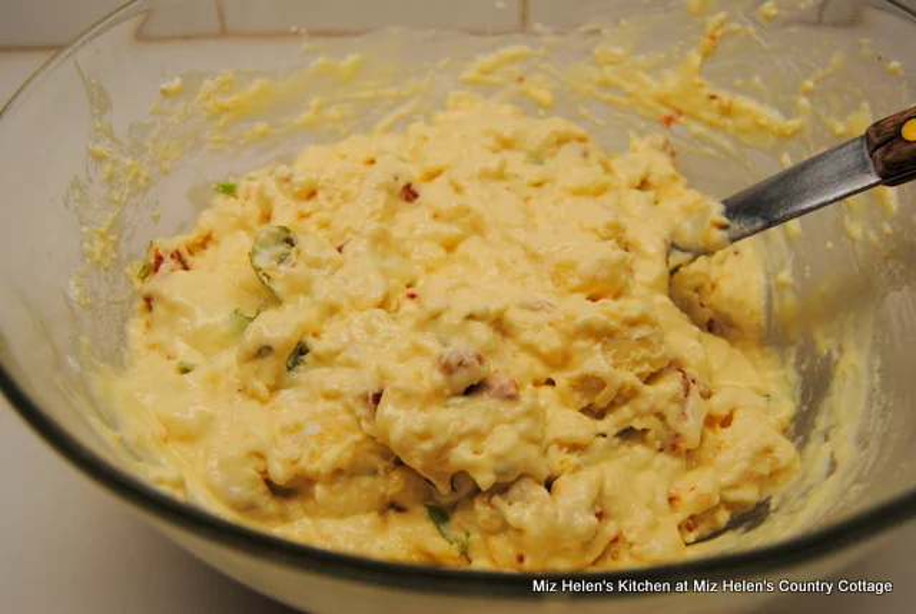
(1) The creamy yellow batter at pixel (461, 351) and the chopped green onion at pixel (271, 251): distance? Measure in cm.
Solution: About 6.5 centimetres.
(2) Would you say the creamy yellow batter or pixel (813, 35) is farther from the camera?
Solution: Pixel (813, 35).
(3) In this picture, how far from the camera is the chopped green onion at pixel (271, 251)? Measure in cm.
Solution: About 32.7 centimetres.
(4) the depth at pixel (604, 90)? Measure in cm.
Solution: About 39.8 centimetres.
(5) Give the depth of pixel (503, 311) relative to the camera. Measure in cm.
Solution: About 30.5 centimetres.
